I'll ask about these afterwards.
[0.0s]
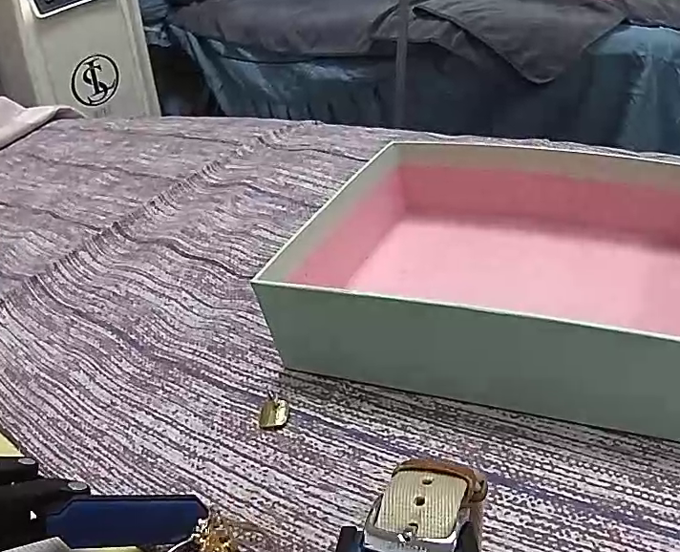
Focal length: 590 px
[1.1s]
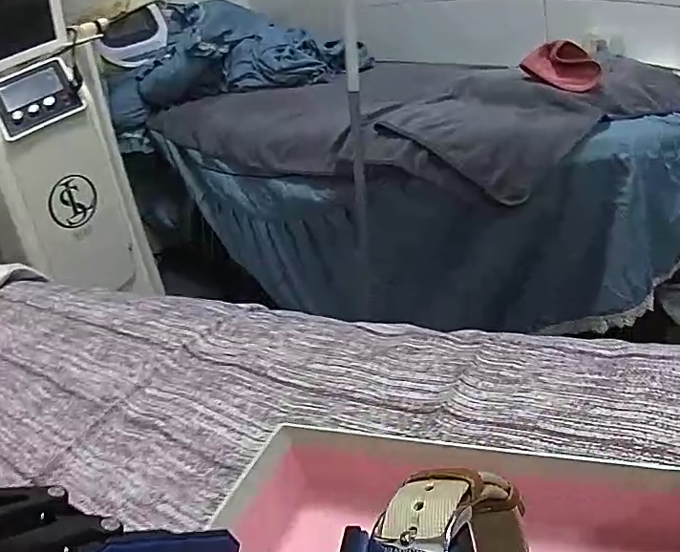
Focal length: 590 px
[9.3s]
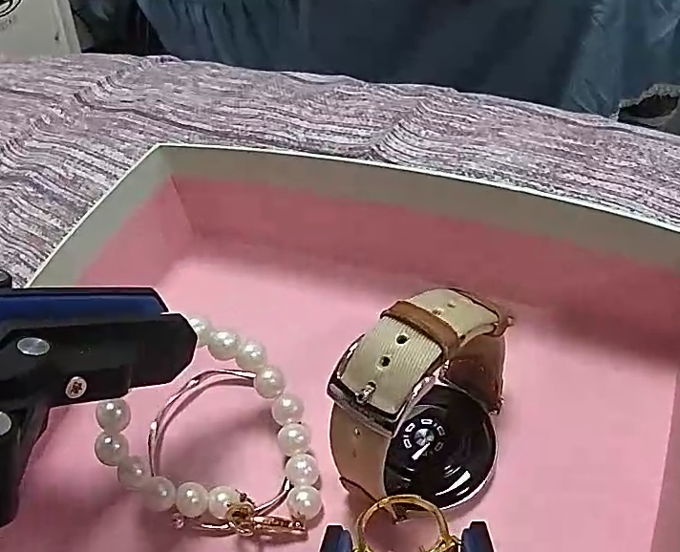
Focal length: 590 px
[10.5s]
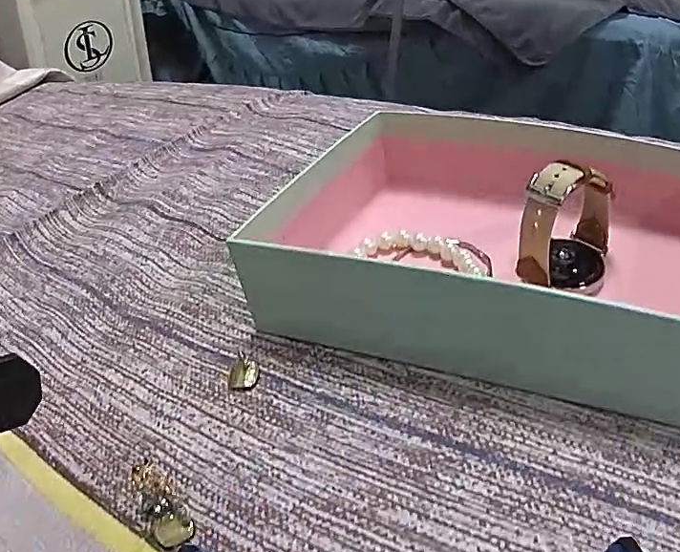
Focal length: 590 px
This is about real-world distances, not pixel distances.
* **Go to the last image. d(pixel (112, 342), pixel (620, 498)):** 0.232 meters
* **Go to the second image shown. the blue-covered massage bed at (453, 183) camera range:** 0.769 meters
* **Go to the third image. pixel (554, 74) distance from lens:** 0.684 meters
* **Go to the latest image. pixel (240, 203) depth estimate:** 0.366 meters
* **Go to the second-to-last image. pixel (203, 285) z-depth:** 0.223 meters
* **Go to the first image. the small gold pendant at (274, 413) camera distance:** 0.241 meters
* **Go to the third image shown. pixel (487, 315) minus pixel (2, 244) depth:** -0.132 meters
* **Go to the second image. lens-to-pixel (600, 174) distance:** 0.698 meters
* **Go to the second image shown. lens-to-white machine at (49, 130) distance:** 1.288 meters
